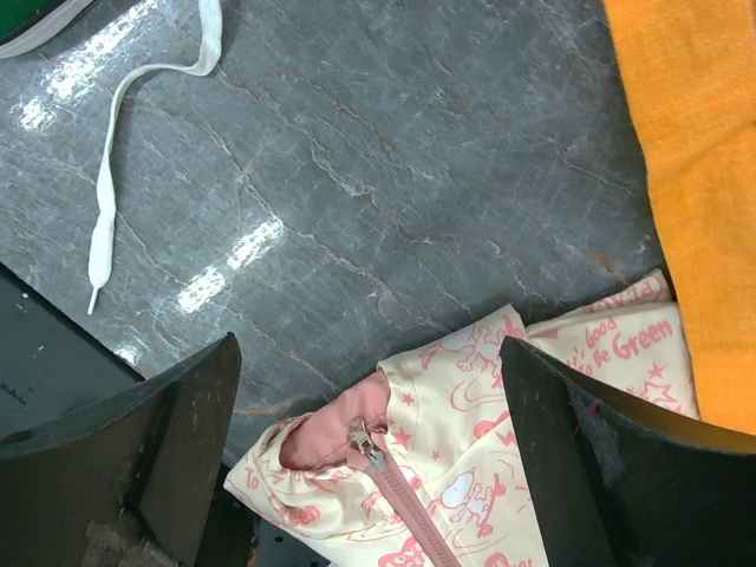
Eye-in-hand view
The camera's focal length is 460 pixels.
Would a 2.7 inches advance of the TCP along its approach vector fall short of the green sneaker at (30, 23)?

yes

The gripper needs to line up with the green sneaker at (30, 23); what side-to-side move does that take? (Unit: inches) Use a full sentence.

The left/right displacement of the green sneaker at (30, 23) relative to the tool tip is 5.7 inches left.

